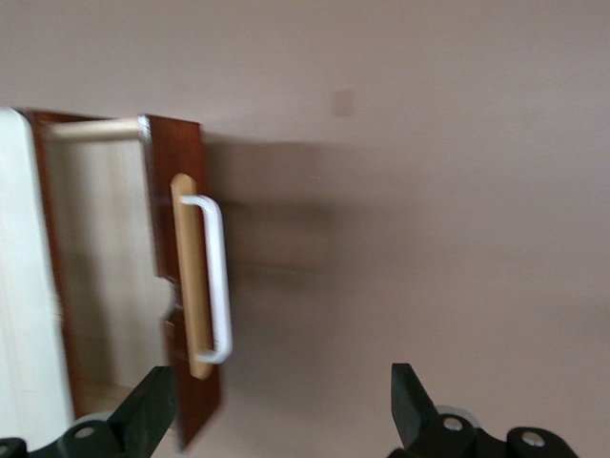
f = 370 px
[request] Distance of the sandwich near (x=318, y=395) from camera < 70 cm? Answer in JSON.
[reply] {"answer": null}
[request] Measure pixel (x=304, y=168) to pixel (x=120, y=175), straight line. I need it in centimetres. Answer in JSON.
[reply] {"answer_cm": 20.5}
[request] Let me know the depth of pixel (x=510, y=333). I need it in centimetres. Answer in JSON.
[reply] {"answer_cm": 40.8}
